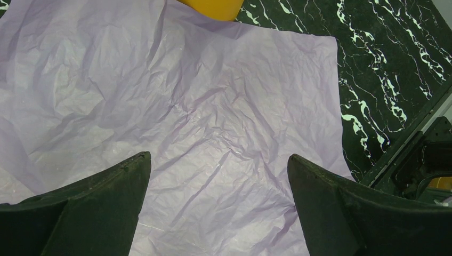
### How far should the end effector advance along its axis to be level with the paper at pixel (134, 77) (inches)?
6.5 in

### What's the horizontal offset of the paper from the tool tip in this view (inches)?
left: 4.4 in

